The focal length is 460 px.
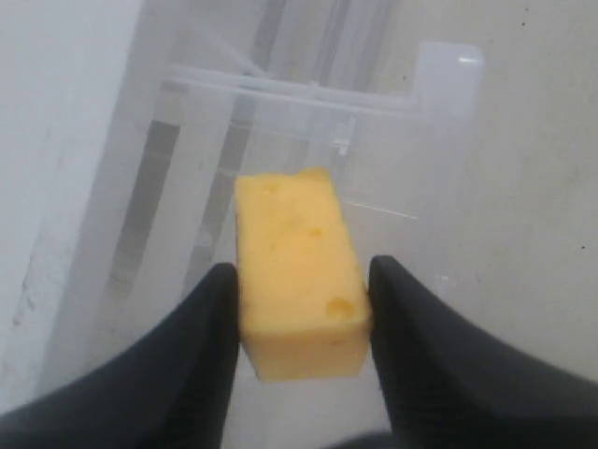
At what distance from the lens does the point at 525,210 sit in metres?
0.32

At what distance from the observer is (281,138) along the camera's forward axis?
289mm

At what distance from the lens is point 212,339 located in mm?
94

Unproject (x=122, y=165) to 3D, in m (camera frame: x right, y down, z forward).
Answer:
(-0.063, -0.014, 0.166)

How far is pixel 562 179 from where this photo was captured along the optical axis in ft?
1.02

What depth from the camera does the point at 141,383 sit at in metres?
0.07

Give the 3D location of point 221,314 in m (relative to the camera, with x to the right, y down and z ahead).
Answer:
(-0.017, 0.025, 0.102)

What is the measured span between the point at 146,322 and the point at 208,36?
0.463ft

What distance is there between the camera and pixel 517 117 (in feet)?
1.07

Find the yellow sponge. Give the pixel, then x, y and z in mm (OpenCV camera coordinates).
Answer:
(296, 270), at (0, 18, 124)

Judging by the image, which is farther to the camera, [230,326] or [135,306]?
[135,306]

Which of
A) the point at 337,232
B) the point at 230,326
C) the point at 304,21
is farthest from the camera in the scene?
the point at 304,21

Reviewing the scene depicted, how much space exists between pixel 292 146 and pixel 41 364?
7.51 inches

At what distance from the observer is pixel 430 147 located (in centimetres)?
34.9

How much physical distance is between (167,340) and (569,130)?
1.043 ft

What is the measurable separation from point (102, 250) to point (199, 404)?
0.10 meters

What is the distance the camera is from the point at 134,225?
0.20 metres

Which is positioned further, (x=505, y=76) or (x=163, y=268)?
(x=505, y=76)
